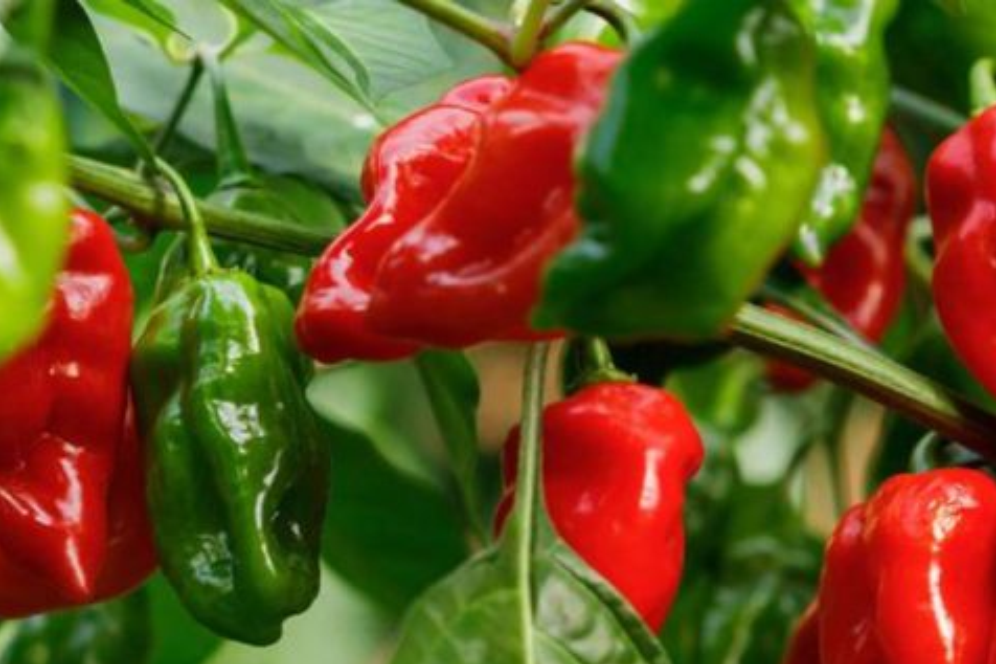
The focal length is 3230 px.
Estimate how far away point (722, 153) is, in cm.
36.3
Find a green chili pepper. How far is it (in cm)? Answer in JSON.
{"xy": [229, 449], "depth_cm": 42.4}
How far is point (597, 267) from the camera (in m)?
0.356
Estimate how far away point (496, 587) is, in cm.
42.5
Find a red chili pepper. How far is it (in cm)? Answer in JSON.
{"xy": [51, 424], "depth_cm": 42.6}
